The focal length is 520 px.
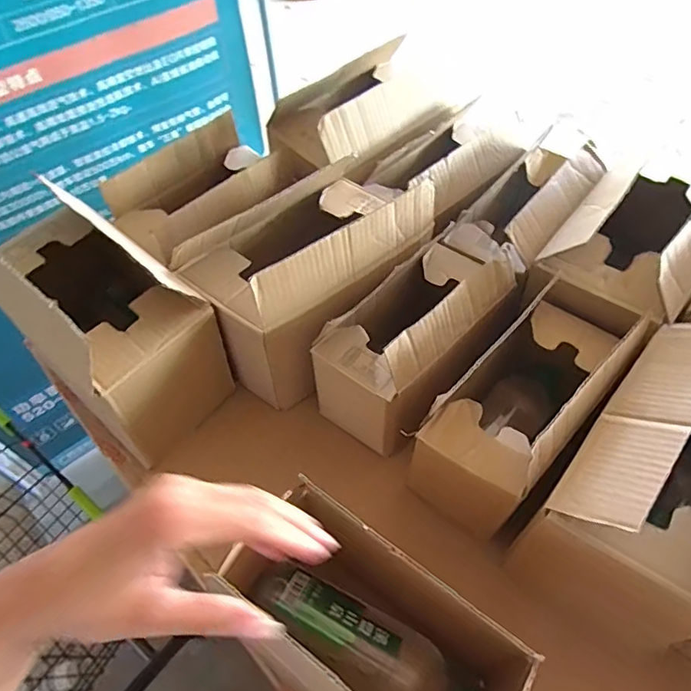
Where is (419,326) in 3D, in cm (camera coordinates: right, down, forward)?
(6.6, -1.7, 45.9)

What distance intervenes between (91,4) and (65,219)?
42.9cm

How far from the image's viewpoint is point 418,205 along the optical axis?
0.515m

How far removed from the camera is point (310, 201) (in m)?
0.565

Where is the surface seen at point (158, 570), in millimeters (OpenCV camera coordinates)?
(-90, 108, 249)

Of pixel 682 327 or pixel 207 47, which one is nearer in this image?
pixel 682 327

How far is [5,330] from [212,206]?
2.152 ft

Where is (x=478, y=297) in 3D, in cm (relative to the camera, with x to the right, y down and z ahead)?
(13.1, -4.8, 50.6)

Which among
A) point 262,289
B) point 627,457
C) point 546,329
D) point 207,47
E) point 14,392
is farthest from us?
point 14,392

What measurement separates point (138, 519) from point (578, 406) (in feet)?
1.103

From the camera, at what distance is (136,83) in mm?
837

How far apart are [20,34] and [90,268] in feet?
1.305

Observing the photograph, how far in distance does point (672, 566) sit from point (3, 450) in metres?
0.845

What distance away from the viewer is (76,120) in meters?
0.816

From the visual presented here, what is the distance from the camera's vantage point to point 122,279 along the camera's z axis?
633 millimetres

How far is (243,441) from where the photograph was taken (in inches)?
23.68

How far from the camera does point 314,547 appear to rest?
28.7 cm

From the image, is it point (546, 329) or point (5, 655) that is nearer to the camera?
point (5, 655)

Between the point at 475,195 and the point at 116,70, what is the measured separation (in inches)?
23.83

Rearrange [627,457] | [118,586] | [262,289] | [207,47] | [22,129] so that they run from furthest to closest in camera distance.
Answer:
[207,47] → [22,129] → [262,289] → [627,457] → [118,586]

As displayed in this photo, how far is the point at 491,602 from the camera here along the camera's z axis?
0.502m

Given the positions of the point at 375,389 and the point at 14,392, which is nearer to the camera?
the point at 375,389

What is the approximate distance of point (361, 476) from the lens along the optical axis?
578mm
